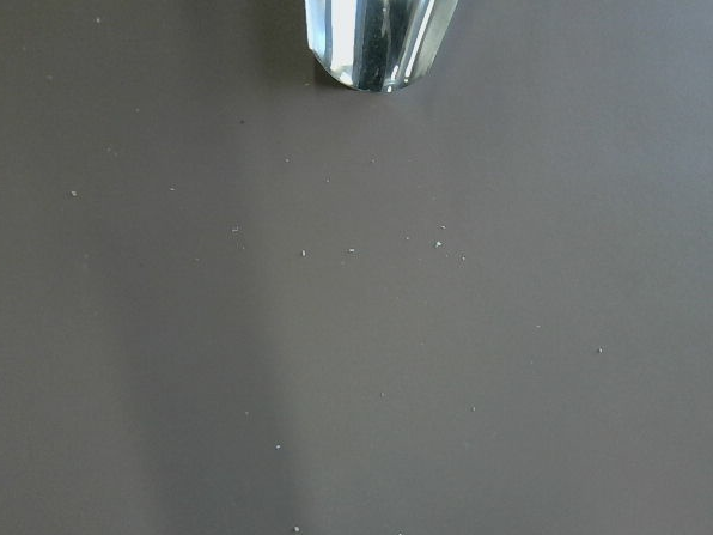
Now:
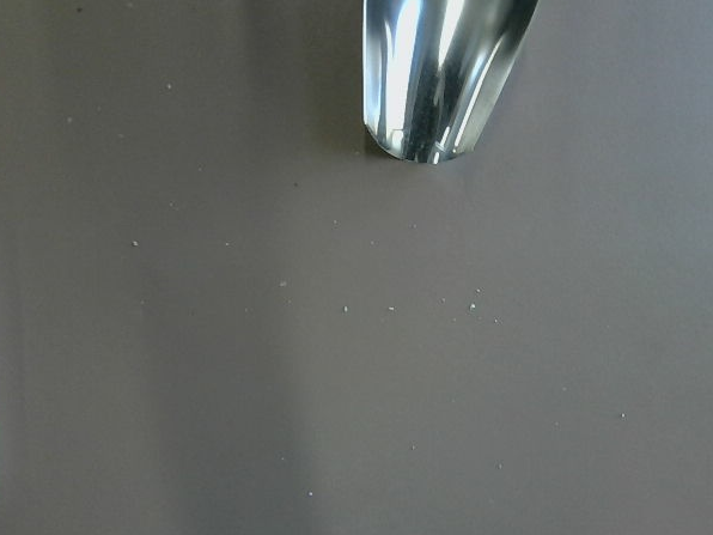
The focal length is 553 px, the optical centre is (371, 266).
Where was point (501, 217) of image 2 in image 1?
[464, 146]
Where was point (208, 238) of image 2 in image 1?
[152, 184]
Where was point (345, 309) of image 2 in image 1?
[303, 253]
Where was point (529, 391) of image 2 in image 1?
[501, 330]
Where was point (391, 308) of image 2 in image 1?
[352, 249]
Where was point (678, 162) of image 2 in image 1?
[651, 78]
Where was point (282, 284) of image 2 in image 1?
[235, 229]
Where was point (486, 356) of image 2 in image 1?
[454, 295]
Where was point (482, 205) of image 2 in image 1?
[443, 134]
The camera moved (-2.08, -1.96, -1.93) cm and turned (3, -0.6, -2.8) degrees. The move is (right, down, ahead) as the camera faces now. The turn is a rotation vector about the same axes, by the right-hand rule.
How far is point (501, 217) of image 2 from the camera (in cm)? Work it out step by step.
In image 1: (464, 146)
Lens distortion: small
Without the rotation = (464, 146) rotated by (-3, 0.6, 2.8) degrees = (474, 181)
Shift in y = 181 - 217 = -36 px
Pixels from centre = 181 - 266 = -85 px
Depth = (focal length * move down - pixels from centre * move ahead) / shift = (553 * (-1.96) - (-85) * (-1.93)) / (-36) = (-1083.88 - 164.05) / (-36) = -1247.93 / (-36) = 34.7 cm
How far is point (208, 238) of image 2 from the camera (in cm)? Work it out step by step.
In image 1: (152, 184)
Lens distortion: small
Without the rotation = (152, 184) rotated by (-3, 0.6, 2.8) degrees = (164, 203)
Shift in x = 164 - 208 = -44 px
Pixels from centre = 164 - 371 = -207 px
Depth = (focal length * move right - pixels from centre * move ahead) / shift = (553 * (-2.08) - (-207) * (-1.93)) / (-44) = (-1150.24 - 399.51) / (-44) = -1549.75 / (-44) = 35.2 cm
